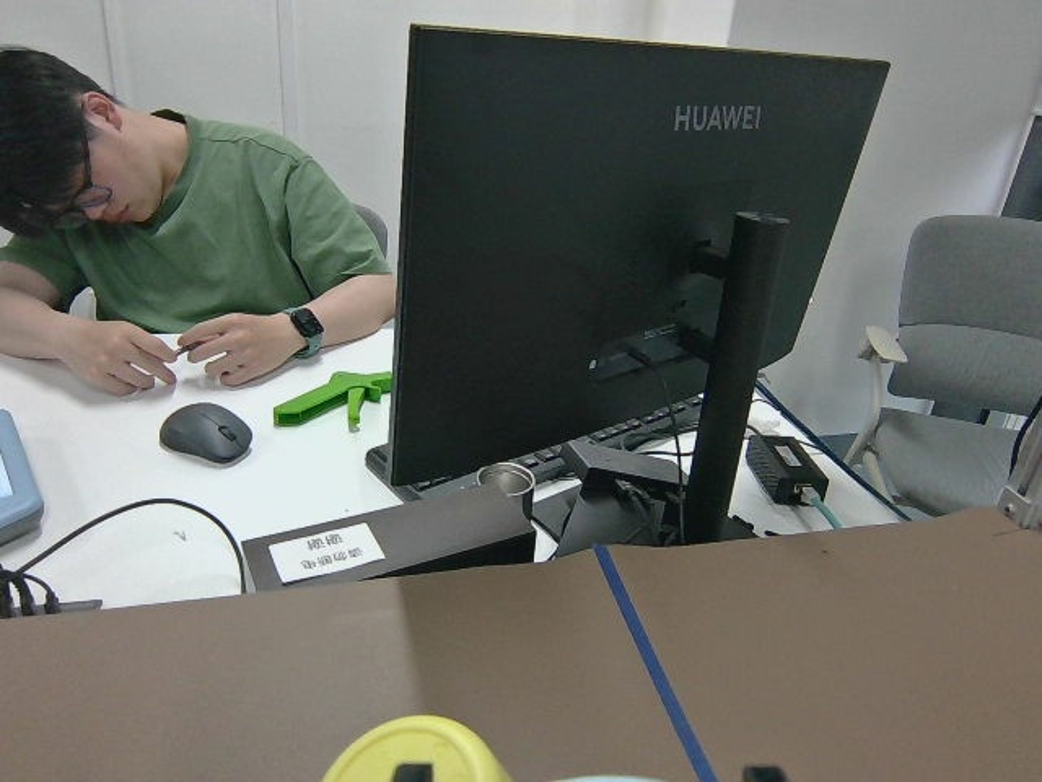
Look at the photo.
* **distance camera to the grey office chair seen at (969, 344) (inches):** 66.9
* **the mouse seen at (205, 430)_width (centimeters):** 6.5
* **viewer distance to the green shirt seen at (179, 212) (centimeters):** 114.6
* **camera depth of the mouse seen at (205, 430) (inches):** 32.0
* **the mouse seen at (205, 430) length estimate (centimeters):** 9.4
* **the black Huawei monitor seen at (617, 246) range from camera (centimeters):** 57.3
